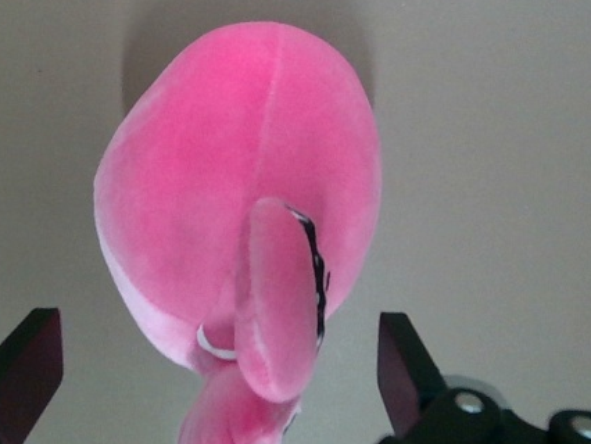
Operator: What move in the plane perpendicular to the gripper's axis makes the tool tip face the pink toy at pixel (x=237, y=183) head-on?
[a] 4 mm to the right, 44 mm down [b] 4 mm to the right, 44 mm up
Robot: [b]
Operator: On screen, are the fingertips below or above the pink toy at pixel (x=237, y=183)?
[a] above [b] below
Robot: [b]
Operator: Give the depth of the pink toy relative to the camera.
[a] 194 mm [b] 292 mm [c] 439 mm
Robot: [a]
